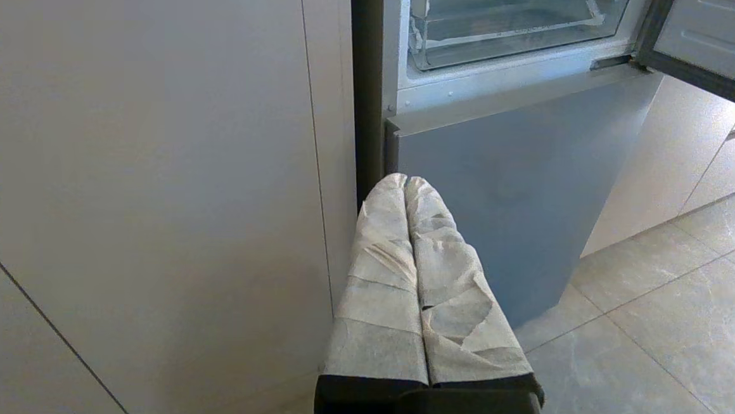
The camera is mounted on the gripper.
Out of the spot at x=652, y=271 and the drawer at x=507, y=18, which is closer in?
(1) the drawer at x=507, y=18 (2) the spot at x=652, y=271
(1)
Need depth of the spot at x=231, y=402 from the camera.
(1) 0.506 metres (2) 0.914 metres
(2)
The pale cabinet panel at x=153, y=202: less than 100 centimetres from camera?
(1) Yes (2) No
(1)
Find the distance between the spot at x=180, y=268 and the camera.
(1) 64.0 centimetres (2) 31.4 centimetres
(1)
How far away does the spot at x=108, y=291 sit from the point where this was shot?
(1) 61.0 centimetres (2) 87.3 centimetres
(1)
